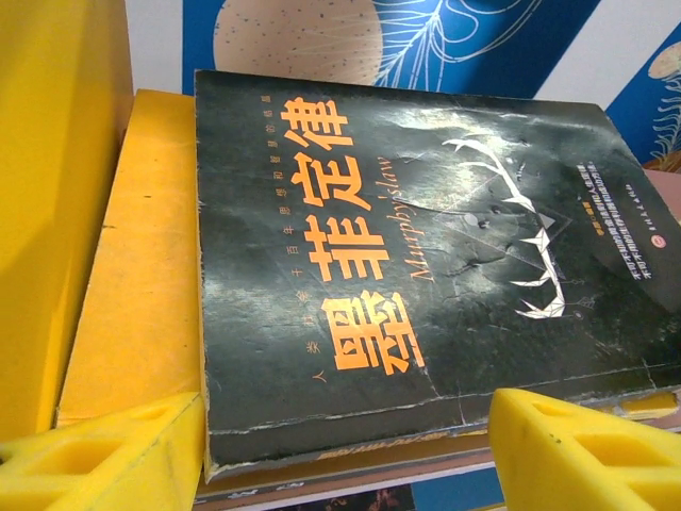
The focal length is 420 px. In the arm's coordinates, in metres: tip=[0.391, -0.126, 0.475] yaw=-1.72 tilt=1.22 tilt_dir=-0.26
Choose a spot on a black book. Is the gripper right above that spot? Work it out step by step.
Black book: at (417, 252)
Going straight down, the gripper lands at: (329, 434)
Error right in the picture ≈ 0.030 m
Error up in the picture ≈ 0.066 m
Picture right, in the arm's axes = (cos(yaw), sin(yaw)) = (cos(-1.72), sin(-1.72)) = (-0.149, -0.989)
Picture up, in the arm's axes = (-sin(yaw), cos(yaw)) = (0.989, -0.149)
Move = error right × picture right + error up × picture up = 0.030 × (-0.149, -0.989) + 0.066 × (0.989, -0.149) = (0.061, -0.040) m
Target = tip + move = (0.391, -0.126) + (0.061, -0.040) = (0.452, -0.166) m
Length of the move = √(0.061² + (-0.040)²) = 0.073 m
Lined up (within 0.02 m)? 0.073 ≥ 0.02, so no
